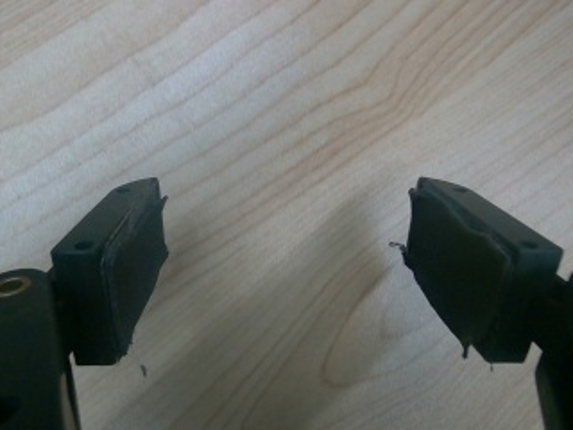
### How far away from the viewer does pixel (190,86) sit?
0.120m

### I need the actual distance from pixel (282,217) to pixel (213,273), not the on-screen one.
0.026m

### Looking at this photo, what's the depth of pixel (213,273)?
0.113m

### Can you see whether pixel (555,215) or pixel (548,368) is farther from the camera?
pixel (555,215)

